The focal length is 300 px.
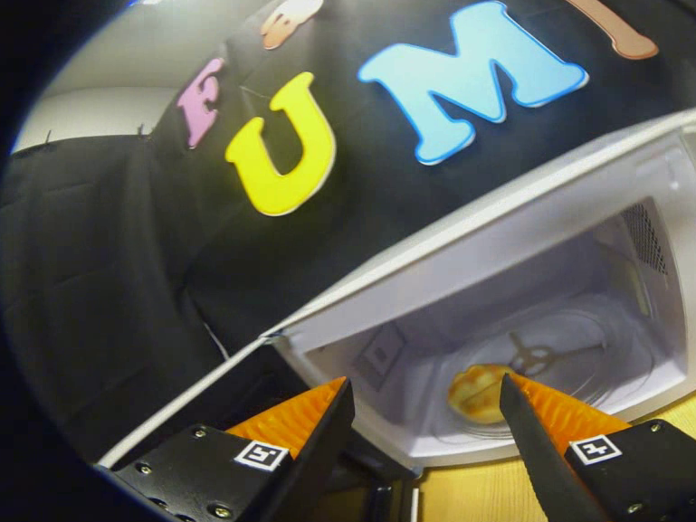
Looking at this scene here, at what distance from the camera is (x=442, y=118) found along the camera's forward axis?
0.42 meters

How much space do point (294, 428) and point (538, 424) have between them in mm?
95

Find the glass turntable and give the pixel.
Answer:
(591, 353)

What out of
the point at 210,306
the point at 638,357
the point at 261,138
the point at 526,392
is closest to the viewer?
the point at 526,392

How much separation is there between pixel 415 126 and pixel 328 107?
19.6cm

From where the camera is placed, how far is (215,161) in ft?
2.35

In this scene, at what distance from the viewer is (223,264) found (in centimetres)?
75.4

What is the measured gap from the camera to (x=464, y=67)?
1.227 feet

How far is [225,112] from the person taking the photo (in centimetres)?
69.1

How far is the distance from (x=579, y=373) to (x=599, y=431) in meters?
0.20

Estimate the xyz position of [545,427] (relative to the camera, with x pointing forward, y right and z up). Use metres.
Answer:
(0.074, 0.067, -0.072)

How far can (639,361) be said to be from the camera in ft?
0.49

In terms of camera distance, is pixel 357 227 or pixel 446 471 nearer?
pixel 446 471

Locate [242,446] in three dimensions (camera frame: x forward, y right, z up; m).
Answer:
(0.075, -0.041, -0.068)

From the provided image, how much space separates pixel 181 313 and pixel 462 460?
2.826ft

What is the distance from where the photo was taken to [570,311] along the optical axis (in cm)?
29.2

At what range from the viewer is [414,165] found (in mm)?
469

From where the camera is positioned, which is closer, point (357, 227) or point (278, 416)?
point (278, 416)
